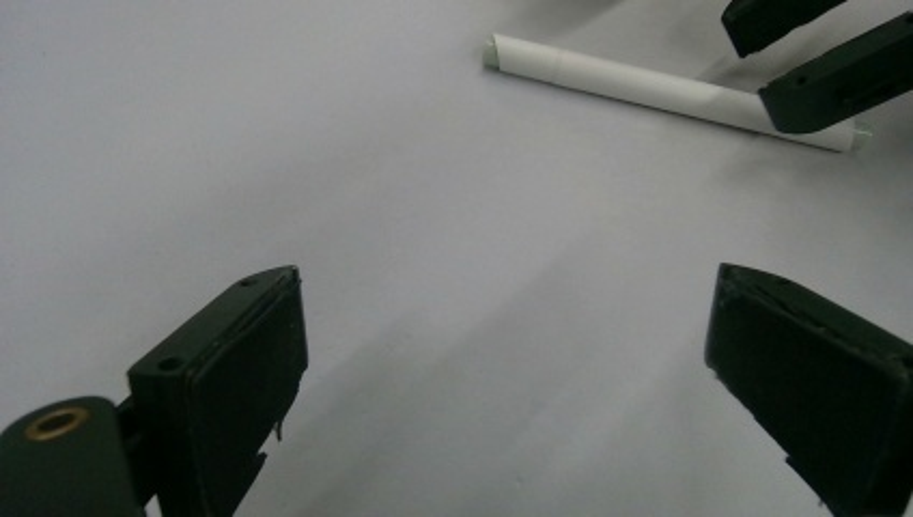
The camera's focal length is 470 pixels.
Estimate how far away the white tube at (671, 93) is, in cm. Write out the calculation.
Real size: about 14.8 cm
Endpoints: (488, 50), (865, 139)
Apparent size = sqrt((865 - 488)^2 + (139 - 50)^2) = 387 px
Depth = focal length * real size / apparent size = 470 * 14.8 / 387 = 18.0 cm
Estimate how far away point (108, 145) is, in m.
0.156
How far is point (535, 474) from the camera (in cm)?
11.7
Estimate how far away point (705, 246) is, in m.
0.153
